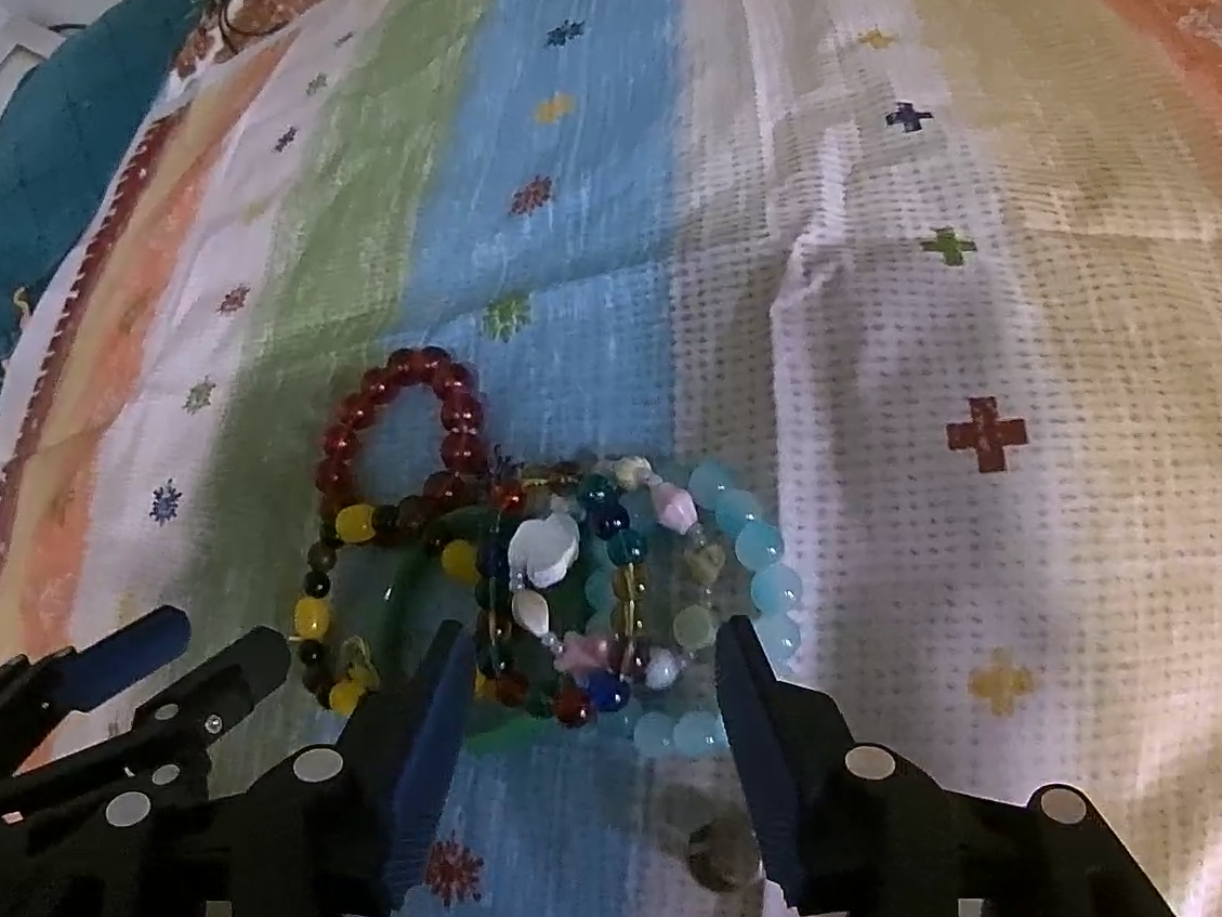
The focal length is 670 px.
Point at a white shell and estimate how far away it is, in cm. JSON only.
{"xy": [543, 547], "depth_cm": 16.6}
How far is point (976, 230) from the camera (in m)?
0.159
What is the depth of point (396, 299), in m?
0.248
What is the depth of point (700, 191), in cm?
20.3
